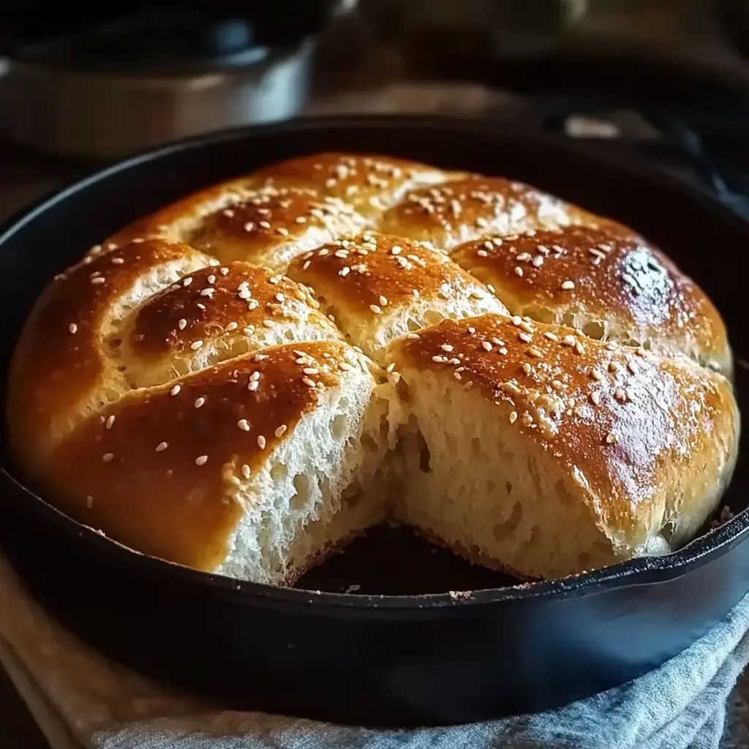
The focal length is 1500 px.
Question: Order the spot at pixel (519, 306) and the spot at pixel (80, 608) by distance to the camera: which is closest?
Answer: spot at pixel (80, 608)

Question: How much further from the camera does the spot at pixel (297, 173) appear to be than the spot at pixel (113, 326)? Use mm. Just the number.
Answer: 81

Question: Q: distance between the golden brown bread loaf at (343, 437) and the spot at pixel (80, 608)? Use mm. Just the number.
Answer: 94

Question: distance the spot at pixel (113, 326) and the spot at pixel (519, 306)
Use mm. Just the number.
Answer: 134

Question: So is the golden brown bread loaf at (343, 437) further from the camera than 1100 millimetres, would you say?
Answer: no

